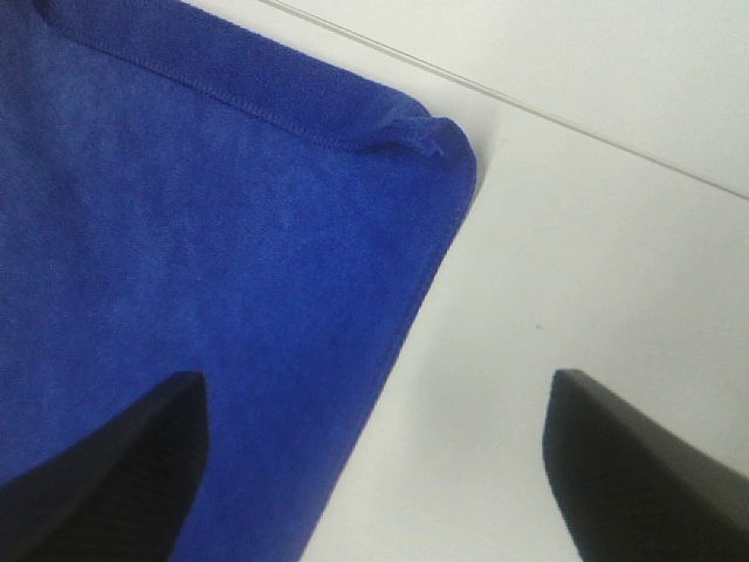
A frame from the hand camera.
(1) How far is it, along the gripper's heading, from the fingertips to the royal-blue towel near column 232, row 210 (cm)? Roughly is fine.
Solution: about 17 centimeters
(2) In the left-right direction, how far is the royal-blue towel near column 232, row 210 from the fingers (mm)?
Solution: 65 millimeters to the left
